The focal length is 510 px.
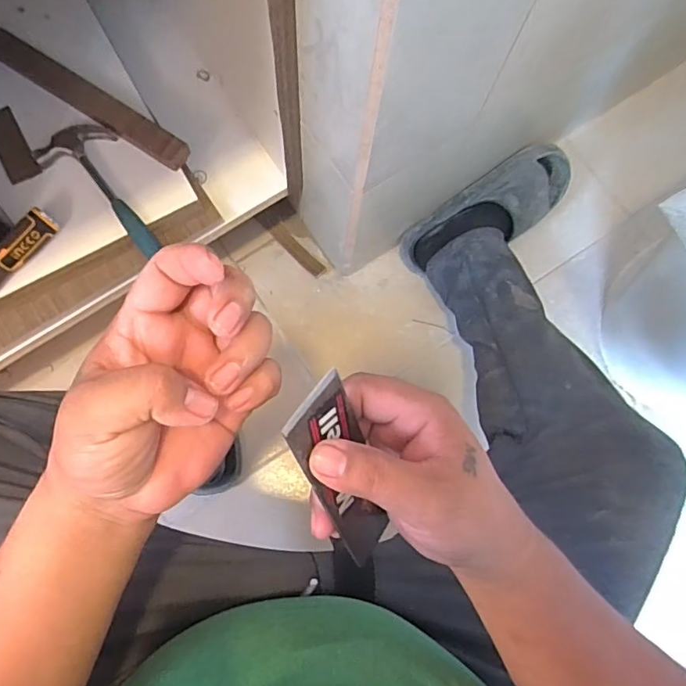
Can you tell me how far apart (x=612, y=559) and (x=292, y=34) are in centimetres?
55.5

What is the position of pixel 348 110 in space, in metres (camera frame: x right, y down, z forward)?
(0.005, -0.213, 0.479)

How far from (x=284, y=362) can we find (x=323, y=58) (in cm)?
46.1

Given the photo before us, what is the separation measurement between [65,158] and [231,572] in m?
0.570

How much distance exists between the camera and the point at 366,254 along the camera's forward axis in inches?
32.44

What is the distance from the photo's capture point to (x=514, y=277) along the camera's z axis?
0.727m

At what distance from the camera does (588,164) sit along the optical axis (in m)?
0.930

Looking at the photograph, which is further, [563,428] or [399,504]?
[563,428]

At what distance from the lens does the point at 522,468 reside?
1.667 feet

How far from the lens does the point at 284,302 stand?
33.14 inches

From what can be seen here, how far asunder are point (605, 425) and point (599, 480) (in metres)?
0.087

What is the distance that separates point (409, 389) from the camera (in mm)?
266

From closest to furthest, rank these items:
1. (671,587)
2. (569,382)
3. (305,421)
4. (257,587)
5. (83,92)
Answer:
1. (305,421)
2. (257,587)
3. (569,382)
4. (83,92)
5. (671,587)

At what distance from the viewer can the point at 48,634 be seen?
247mm

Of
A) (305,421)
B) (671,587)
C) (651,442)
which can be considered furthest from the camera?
(671,587)

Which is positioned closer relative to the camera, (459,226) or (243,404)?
(243,404)

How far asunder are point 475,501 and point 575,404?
1.207ft

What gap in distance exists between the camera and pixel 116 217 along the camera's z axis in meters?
0.653

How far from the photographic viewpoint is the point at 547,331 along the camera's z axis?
0.651m

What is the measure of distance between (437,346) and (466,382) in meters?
0.076

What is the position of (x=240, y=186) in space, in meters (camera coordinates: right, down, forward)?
(-0.148, -0.225, 0.742)

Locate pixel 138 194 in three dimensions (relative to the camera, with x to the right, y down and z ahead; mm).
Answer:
(-266, -193, 665)

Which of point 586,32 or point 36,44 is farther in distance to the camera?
point 36,44
